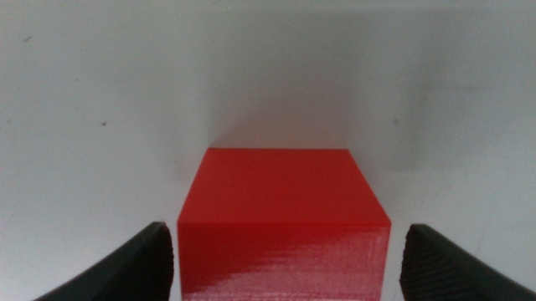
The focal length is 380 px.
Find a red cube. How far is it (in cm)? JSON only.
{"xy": [284, 219], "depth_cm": 9.7}
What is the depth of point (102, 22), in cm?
12.9
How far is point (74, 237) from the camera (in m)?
0.16
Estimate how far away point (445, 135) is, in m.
0.14
